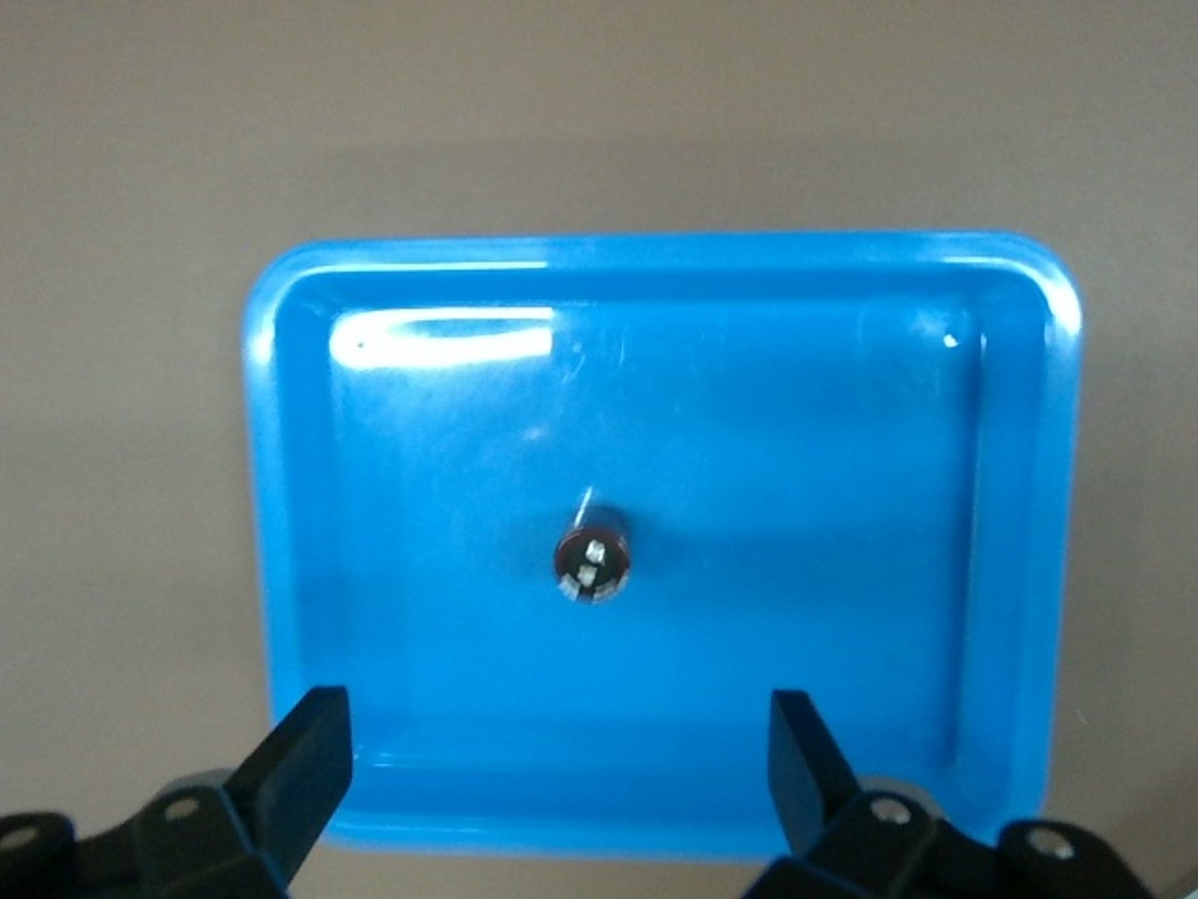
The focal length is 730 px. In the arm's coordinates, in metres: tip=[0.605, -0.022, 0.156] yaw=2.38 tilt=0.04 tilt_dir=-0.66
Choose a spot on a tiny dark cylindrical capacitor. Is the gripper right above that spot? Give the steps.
Tiny dark cylindrical capacitor: at (592, 560)
Going straight down, the gripper lands at: (590, 591)
Gap right in the picture ≈ 0.000 m
Gap up in the picture ≈ 0.011 m
Picture right, in the arm's axes = (cos(yaw), sin(yaw)) = (cos(2.38), sin(2.38)) = (-0.724, 0.690)
Picture up, in the arm's axes = (-sin(yaw), cos(yaw)) = (-0.690, -0.724)
Move = gap right × picture right + gap up × picture up = 0.000 × (-0.724, 0.690) + 0.011 × (-0.690, -0.724) = (-0.008, -0.008) m
Goal = tip + move = (0.605, -0.022) + (-0.008, -0.008) = (0.597, -0.030) m
Distance to move = √((-0.008)² + (-0.008)²) = 0.011 m
Lined up (within 0.02 m)? 0.011 < 0.02, so yes
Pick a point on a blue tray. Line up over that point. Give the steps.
Blue tray: at (820, 422)
Going straight down, the gripper lands at: (590, 591)
Gap right in the picture ≈ 0.098 m
Gap up in the picture ≈ 0.061 m
Picture right, in the arm's axes = (cos(yaw), sin(yaw)) = (cos(2.38), sin(2.38)) = (-0.724, 0.690)
Picture up, in the arm's axes = (-sin(yaw), cos(yaw)) = (-0.690, -0.724)
Move = gap right × picture right + gap up × picture up = 0.098 × (-0.724, 0.690) + 0.061 × (-0.690, -0.724) = (-0.113, 0.023) m
Goal = tip + move = (0.605, -0.022) + (-0.113, 0.023) = (0.492, 0.001) m
Distance to move = √((-0.113)² + 0.023²) = 0.115 m
Already lined up (within 0.02 m)? 0.115 ≥ 0.02, so no
